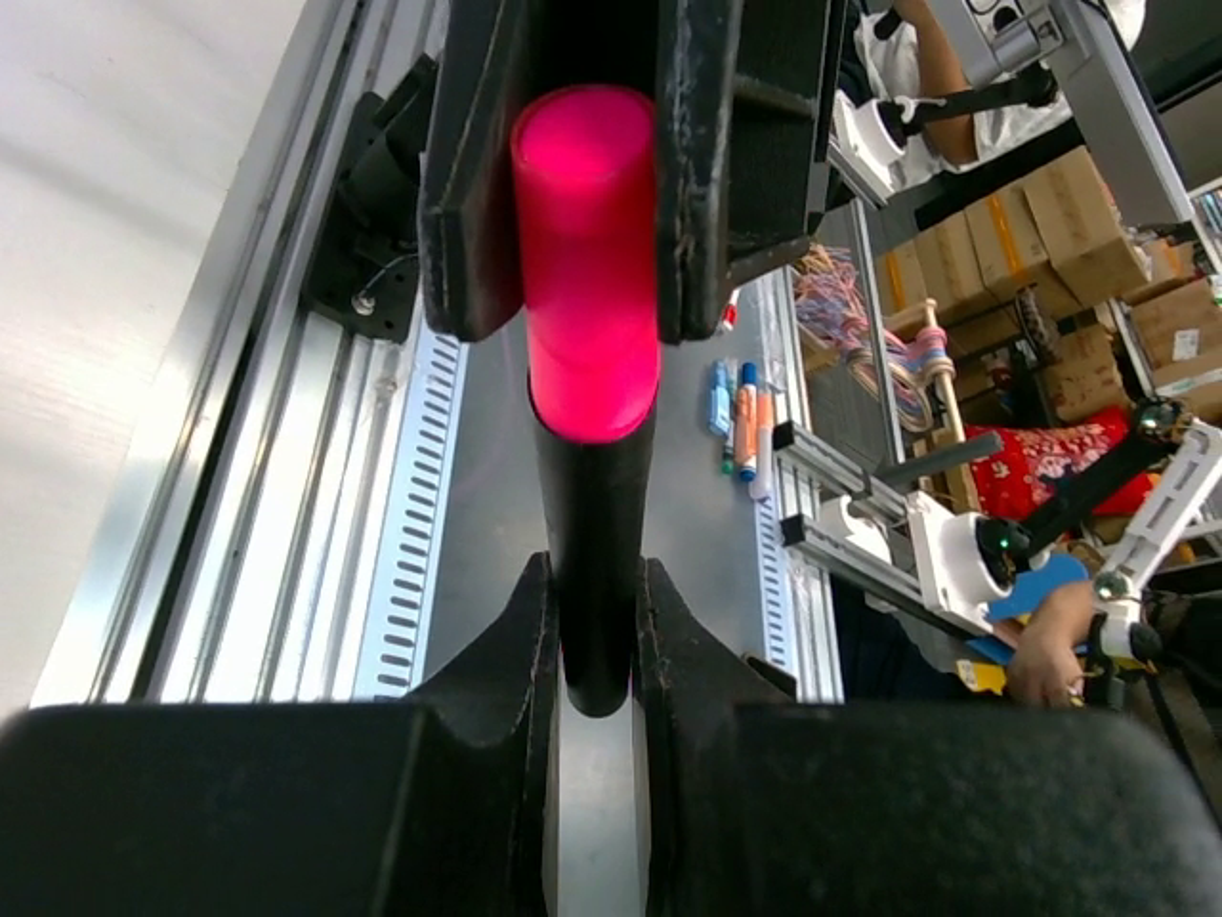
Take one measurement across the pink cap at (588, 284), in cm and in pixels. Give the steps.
Physical size ≈ 3.9 cm
Opposite edges: (580, 88), (596, 441)
Apparent size = √((596 − 580)² + (441 − 88)²) = 353 px
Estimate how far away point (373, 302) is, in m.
0.468
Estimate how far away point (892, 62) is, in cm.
139.0
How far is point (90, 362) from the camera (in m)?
0.354
